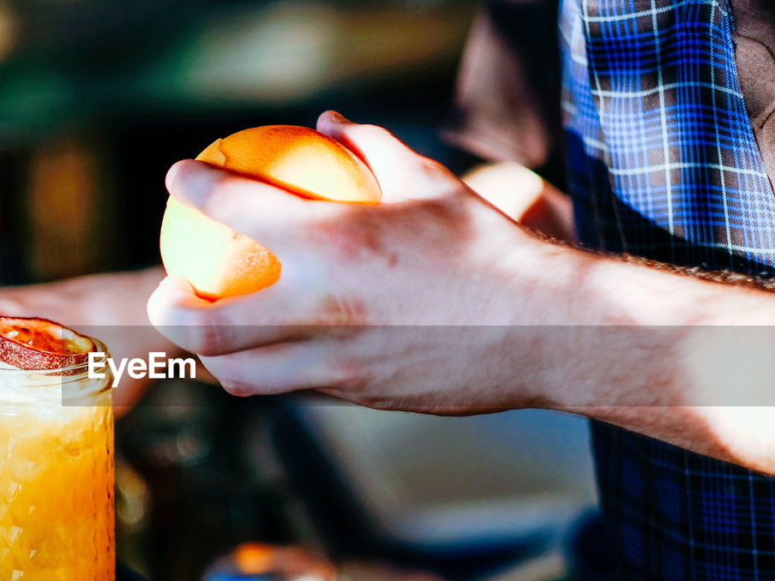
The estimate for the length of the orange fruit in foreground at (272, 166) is 91mm.
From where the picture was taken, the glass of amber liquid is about 680mm away.
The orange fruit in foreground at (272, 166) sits 678mm from the camera.
